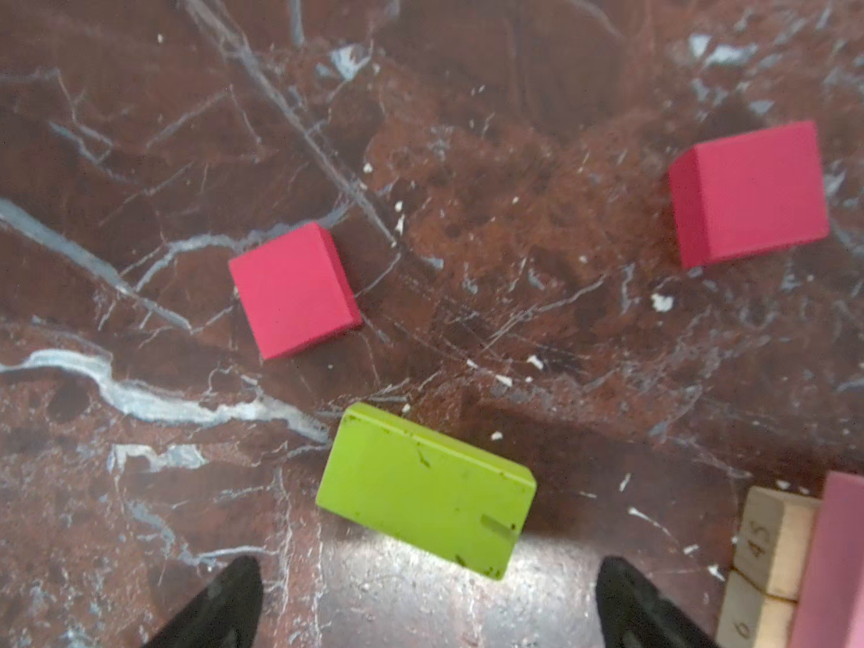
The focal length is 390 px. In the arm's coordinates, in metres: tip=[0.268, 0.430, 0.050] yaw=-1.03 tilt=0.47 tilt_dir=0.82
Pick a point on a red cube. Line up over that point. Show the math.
Red cube: at (747, 182)
Going straight down, the gripper lands at: (431, 531)
Offset right in the picture ≈ 0.085 m
Offset up in the picture ≈ 0.093 m
Picture right, in the arm's axes = (cos(yaw), sin(yaw)) = (cos(-1.03), sin(-1.03)) = (0.515, -0.857)
Picture up, in the arm's axes = (-sin(yaw), cos(yaw)) = (0.857, 0.515)
Move = offset right · picture right + offset up · picture up = 0.085 · (0.515, -0.857) + 0.093 · (0.857, 0.515) = (0.123, -0.025) m
New position = tip + move = (0.268, 0.430) + (0.123, -0.025) = (0.391, 0.405) m
Distance to move = √(0.123² + (-0.025)²) = 0.126 m
Already lined up (within 0.02 m)? 0.126 ≥ 0.02, so no
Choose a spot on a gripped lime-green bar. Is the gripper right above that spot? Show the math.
Gripped lime-green bar: at (410, 483)
Going straight down, the gripper lands at: (431, 531)
Offset right in the picture ≈ -0.006 m
Offset up in the picture ≈ 0.013 m
Picture right, in the arm's axes = (cos(yaw), sin(yaw)) = (cos(-1.03), sin(-1.03)) = (0.515, -0.857)
Picture up, in the arm's axes = (-sin(yaw), cos(yaw)) = (0.857, 0.515)
Move = offset right · picture right + offset up · picture up = -0.006 · (0.515, -0.857) + 0.013 · (0.857, 0.515) = (0.008, 0.012) m
New position = tip + move = (0.268, 0.430) + (0.008, 0.012) = (0.276, 0.442) m
Distance to move = √(0.008² + 0.012²) = 0.014 m
Lined up (within 0.02 m)? 0.014 < 0.02, so yes
